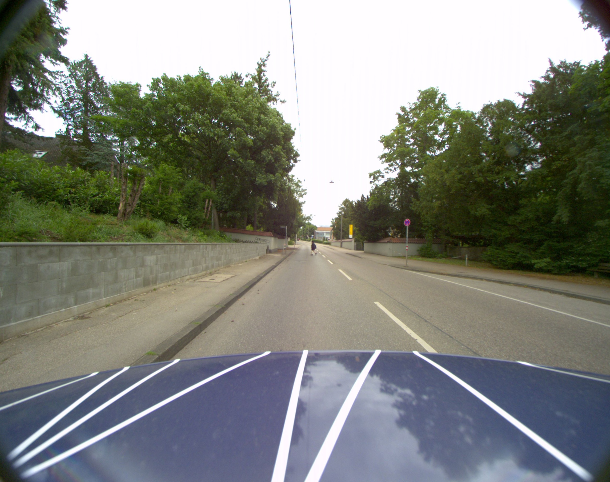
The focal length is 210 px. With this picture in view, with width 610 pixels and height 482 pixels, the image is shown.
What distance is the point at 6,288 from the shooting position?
9.15 ft

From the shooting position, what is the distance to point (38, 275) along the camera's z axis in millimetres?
3108

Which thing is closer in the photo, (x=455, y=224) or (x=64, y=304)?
(x=64, y=304)

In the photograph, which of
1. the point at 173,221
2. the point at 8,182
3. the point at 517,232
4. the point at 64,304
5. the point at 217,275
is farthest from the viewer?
the point at 517,232

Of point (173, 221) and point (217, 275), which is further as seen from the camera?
point (173, 221)

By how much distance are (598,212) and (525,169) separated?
3632mm

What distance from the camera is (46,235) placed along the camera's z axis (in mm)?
4747

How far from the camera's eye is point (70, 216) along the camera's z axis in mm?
6315

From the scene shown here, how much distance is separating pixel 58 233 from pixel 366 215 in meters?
24.1

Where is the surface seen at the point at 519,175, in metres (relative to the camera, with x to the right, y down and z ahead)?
(12.72, -4.01, 12.76)

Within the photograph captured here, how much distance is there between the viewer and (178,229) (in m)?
11.1

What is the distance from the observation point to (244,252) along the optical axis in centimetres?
1348

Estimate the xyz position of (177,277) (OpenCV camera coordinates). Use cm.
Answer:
(-391, 102, 649)

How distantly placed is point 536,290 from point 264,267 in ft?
37.6

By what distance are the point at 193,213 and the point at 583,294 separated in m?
16.7

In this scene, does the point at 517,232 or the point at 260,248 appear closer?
the point at 517,232

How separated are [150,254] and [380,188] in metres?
21.9

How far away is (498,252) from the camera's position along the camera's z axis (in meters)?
12.4

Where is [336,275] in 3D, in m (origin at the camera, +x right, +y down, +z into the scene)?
(1.38, 1.49, 9.79)

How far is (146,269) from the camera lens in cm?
524

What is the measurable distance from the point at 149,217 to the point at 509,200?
18806 mm

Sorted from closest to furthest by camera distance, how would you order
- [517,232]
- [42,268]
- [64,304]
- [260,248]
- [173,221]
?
[42,268] < [64,304] < [173,221] < [517,232] < [260,248]

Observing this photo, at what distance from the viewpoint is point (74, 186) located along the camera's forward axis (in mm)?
7167
